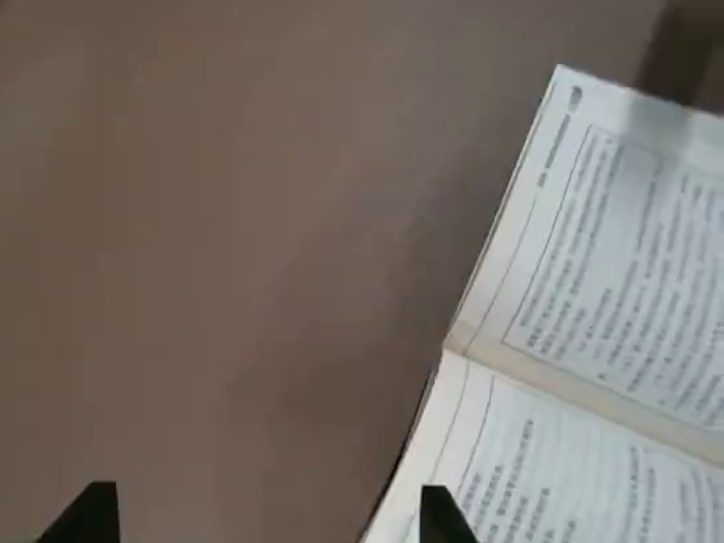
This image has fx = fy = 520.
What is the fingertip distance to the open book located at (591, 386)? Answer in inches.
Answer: 6.4 inches
